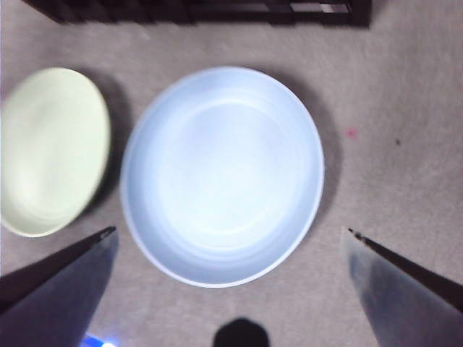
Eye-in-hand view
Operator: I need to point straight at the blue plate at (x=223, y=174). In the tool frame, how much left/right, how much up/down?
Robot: 1.3 cm left / 4.5 cm down
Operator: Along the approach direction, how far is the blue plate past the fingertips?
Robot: 18.2 cm
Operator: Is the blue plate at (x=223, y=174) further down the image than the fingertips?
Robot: no
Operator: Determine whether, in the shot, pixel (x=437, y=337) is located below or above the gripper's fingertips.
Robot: below
